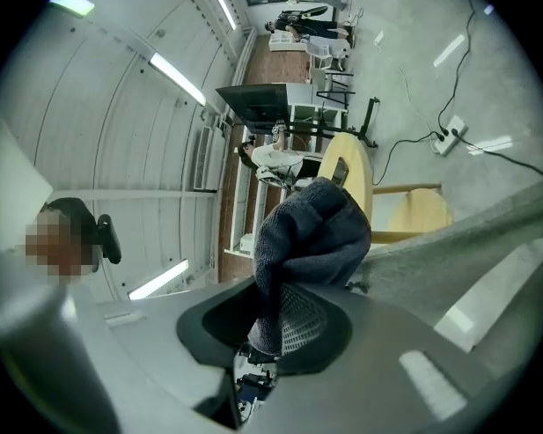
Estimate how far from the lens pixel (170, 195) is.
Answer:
69.2 in
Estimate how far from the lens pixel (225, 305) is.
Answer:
2.7 in
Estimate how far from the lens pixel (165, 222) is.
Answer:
75.3 in
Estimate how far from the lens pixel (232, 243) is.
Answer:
96.6 in
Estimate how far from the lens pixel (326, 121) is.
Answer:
87.1 in
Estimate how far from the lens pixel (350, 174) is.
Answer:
9.3 in
